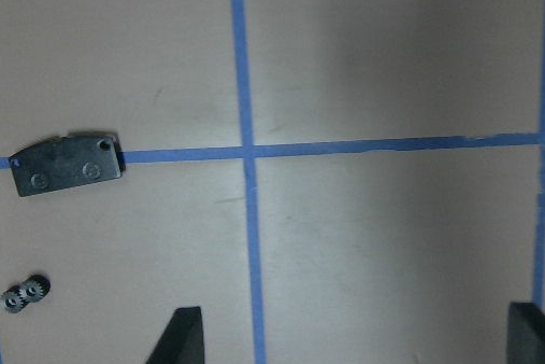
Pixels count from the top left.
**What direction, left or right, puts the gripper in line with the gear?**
Left.

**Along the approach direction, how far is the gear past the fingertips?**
About 23.5 cm.

